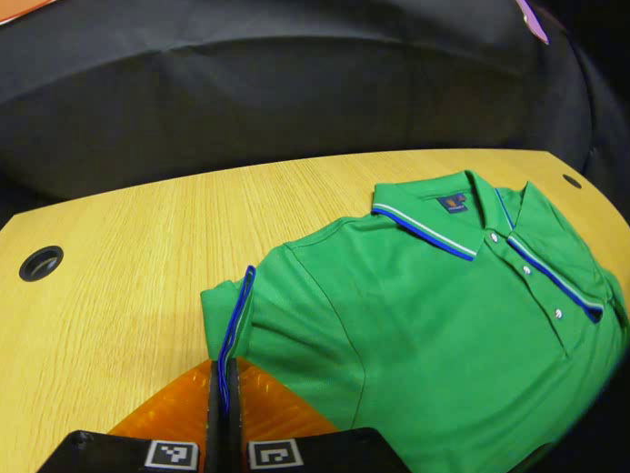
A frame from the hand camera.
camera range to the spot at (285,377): 13.5 cm
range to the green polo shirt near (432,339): 15.3 cm
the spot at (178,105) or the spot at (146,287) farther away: the spot at (178,105)
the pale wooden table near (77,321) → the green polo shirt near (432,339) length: 22.6 cm
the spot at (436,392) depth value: 12.7 cm
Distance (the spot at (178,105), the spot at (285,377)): 31.3 cm
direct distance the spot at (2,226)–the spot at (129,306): 35.8 cm
